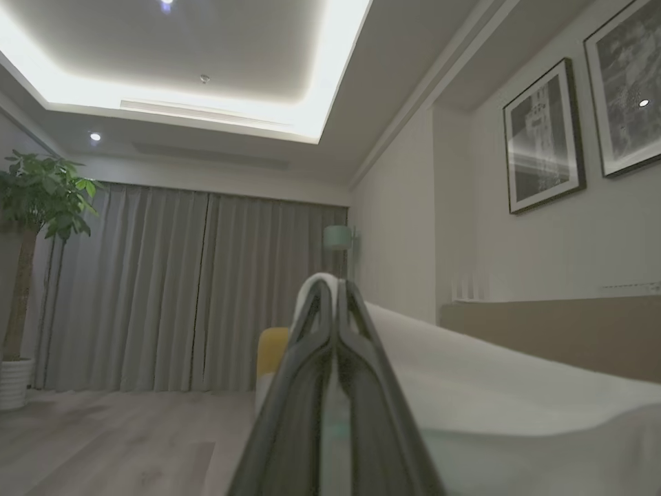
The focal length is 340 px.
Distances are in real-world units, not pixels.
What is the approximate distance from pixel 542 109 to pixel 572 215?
541 millimetres

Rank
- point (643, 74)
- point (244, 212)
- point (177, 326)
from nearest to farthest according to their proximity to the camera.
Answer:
point (643, 74), point (177, 326), point (244, 212)

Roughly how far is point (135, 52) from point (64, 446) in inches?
96.15

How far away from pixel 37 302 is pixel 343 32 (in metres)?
3.522

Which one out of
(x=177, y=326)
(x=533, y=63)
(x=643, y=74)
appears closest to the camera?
(x=643, y=74)

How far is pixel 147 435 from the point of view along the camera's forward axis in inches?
81.21

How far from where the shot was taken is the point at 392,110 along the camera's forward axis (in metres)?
2.634

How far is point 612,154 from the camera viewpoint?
1227mm

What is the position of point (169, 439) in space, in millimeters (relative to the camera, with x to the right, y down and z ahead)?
(-1002, 1186, 2008)

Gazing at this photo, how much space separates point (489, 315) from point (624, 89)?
1.001 meters

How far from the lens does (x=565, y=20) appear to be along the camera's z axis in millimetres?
1496

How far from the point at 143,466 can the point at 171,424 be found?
0.666m

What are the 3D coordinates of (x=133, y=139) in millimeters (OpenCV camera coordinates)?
(-1892, -1046, 3252)

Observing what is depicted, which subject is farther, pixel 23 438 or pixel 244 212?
pixel 244 212

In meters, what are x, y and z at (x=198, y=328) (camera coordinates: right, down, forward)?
(-1.345, 0.827, 3.397)

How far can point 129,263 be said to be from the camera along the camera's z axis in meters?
3.383

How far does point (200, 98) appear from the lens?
2637mm

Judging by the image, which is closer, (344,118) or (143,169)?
(344,118)

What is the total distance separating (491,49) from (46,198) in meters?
3.140

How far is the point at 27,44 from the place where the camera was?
6.942ft

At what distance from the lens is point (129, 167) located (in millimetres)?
3559

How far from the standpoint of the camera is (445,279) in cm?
196.4

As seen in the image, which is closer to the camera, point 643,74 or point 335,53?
point 643,74
